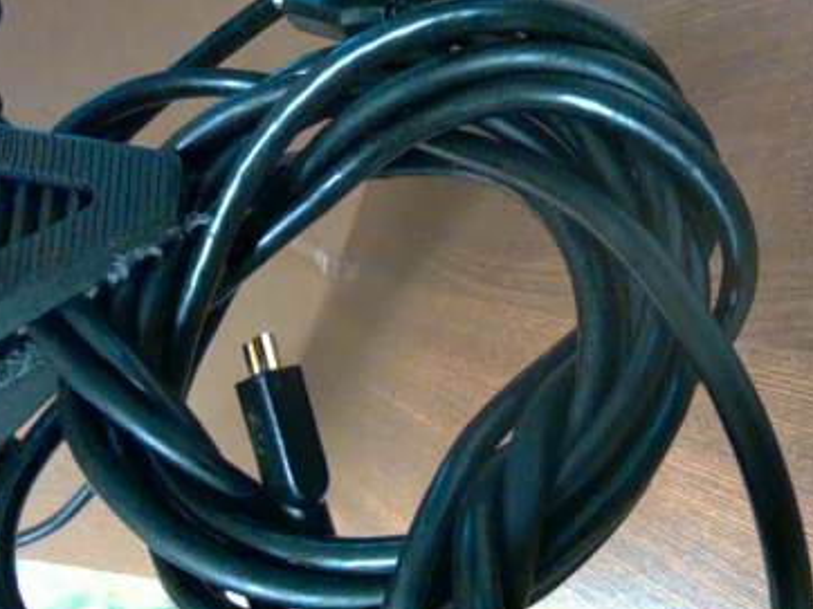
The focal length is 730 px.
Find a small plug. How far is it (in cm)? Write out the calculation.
Location: (275, 403)
Opposite edges: (250, 432), (313, 414)
Span in the image = √((313 − 250)² + (432 − 414)²) = 66 px
Real span ≈ 1.1 cm
Depth = focal length × real span / span in the image = 730 × 1.1 / 66 = 12.2 cm
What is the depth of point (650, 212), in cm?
12.6
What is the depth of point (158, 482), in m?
0.121
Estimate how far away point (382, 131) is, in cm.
12.2
